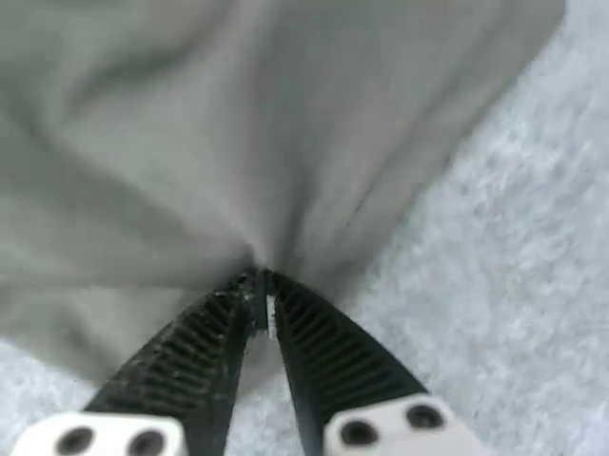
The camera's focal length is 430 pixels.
Prompt: The point at (419, 228) and the olive shirt seen at (238, 124): distance?
Response: 7.1 cm

Prompt: Is the olive shirt seen at (238, 124) nearer the camera than the point at (356, 442), or is it the reverse?
Response: The point at (356, 442)

Prompt: Let me check the distance from the point at (537, 18) to the point at (259, 424).
Response: 17.4 cm

Prompt: Quick check: how far is the point at (117, 359) from the point at (308, 34)?
Response: 11.8 cm

Prompt: I'd like the distance from the camera to the point at (419, 228).
Response: 14.7 cm

Prompt: Which lies at the greater depth: the point at (117, 359) or the point at (308, 34)?
Response: The point at (117, 359)

